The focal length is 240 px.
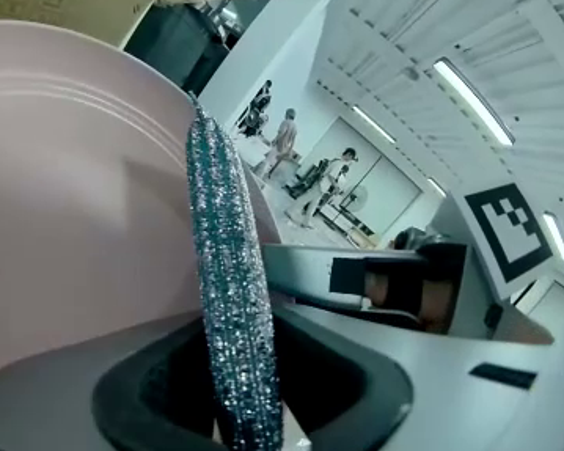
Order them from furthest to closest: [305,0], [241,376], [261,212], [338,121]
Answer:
[338,121], [305,0], [261,212], [241,376]

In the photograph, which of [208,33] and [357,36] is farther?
[357,36]

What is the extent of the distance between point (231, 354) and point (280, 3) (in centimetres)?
162.7

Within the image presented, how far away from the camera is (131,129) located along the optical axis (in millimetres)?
117

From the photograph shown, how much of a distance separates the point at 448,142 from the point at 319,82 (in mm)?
2669

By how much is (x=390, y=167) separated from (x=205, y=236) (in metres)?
5.391

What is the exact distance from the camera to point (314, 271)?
0.432 feet

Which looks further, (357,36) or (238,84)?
(357,36)

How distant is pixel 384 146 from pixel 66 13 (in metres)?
5.311

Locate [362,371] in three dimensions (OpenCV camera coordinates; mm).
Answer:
(22, 40, 61)

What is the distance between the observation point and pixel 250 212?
0.290 feet

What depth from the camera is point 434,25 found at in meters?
1.657

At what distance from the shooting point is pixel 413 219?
16.806ft

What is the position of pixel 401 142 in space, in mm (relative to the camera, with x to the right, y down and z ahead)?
(2525, -1639, 4564)

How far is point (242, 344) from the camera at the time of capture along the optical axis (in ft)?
0.241

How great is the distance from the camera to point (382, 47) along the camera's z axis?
2.543 metres

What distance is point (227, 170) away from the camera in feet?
0.278

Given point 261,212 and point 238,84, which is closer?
point 261,212

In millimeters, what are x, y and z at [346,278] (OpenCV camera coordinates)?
(34, 28, 126)

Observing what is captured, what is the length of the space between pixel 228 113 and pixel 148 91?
1.307 m

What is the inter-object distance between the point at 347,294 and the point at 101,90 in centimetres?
17.8

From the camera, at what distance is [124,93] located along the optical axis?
0.348 feet

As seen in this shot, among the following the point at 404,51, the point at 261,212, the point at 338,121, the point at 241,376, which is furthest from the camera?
the point at 338,121
